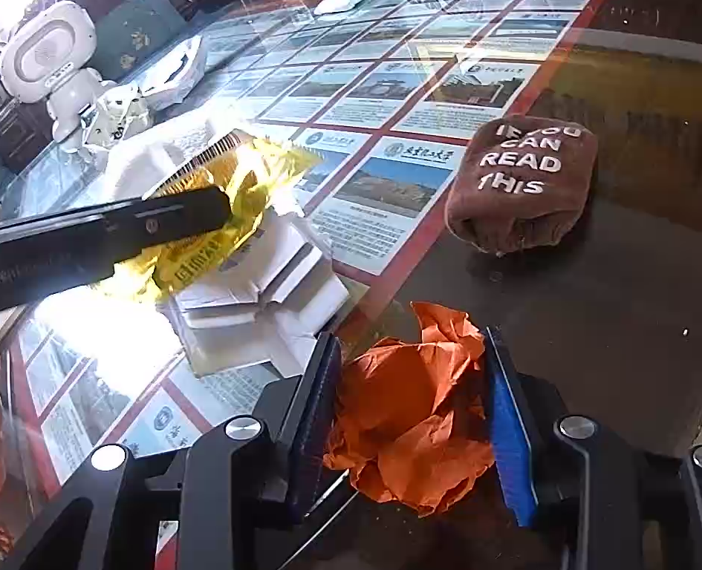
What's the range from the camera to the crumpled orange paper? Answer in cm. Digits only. 11.4
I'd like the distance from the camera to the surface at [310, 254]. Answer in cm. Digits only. 20.4
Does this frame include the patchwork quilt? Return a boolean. False
